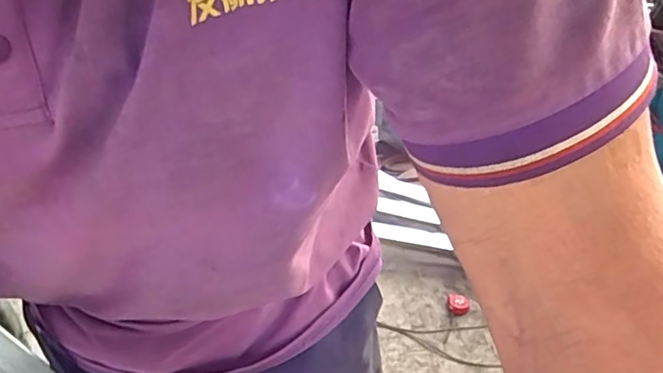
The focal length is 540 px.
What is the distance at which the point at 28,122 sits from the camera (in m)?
0.22

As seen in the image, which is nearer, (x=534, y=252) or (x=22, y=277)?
(x=534, y=252)

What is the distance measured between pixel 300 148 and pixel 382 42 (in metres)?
0.08

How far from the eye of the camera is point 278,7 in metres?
0.20

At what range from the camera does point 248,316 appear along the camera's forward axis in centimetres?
46.6

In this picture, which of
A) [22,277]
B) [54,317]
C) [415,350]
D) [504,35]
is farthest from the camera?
[415,350]

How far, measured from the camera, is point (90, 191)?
0.26 m

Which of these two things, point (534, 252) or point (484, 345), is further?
point (484, 345)

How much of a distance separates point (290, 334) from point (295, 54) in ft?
1.11

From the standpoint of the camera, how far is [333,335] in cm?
54.7

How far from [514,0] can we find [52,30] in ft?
0.53

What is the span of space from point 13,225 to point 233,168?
129mm

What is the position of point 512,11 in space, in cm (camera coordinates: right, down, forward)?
(5.9, -5.7, 17.8)

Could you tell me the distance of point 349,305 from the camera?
1.700 ft

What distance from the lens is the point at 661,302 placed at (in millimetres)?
194

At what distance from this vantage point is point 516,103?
7.32 inches

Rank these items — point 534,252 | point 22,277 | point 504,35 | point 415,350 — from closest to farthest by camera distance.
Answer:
point 504,35, point 534,252, point 22,277, point 415,350

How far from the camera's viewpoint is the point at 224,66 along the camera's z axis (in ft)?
0.71

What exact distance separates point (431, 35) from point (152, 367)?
41.1cm

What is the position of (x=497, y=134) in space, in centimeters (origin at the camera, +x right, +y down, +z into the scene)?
(5.8, -1.8, 19.0)

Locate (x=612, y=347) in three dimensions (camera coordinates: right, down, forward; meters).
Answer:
(0.103, 0.059, 0.199)

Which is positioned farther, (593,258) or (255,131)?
(255,131)

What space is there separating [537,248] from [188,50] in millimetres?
152
